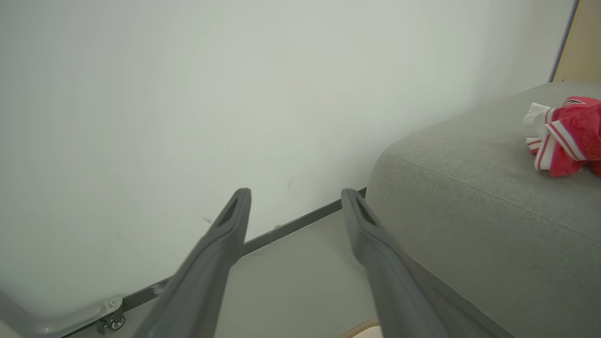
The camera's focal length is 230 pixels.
1. Is the spot at pixel [429, 195] nearer to the camera than the spot at pixel [202, 178], or the other way round?
The spot at pixel [429, 195]
2. Need to know if the spot at pixel [508, 268] is further from the camera than the spot at pixel [425, 195].
No
3. depth of the spot at pixel [150, 50]
No need to be exact.
About 473 mm
4. What's the distance from my viewpoint to the spot at pixel [300, 289]? No need to be exact.
About 661 mm
5. From the viewpoint of this shot, is the spot at pixel [202, 97] under 1000 mm away?
Yes
6. How far is the spot at pixel [202, 178] to the spot at pixel [300, 289]? No need to be exact.
About 424 mm
7. Can you measure the spot at pixel [508, 268] to the spot at pixel [150, 50]? No need to be exact.
About 797 mm
